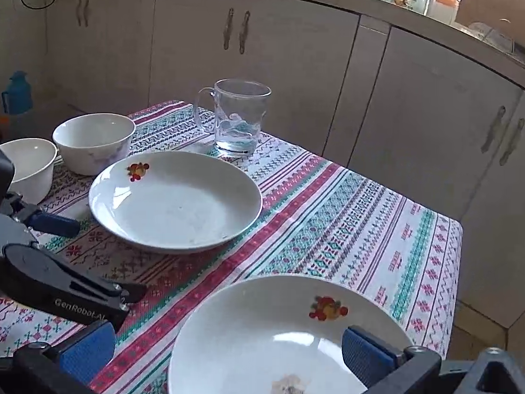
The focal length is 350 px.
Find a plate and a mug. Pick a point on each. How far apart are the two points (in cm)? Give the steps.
Plate: at (164, 202), depth: about 39.5 cm
Mug: at (240, 101), depth: about 43.2 cm
Offset in the image plane: about 16.4 cm
Depth offset = 43.2 - 39.5 = 3.7 cm
Distance = sqrt(offset in the image plane^2 + depth offset^2) = sqrt(16.4^2 + 3.7^2) = 16.8 cm
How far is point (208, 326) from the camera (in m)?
0.249
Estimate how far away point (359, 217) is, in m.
0.425
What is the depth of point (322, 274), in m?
0.340
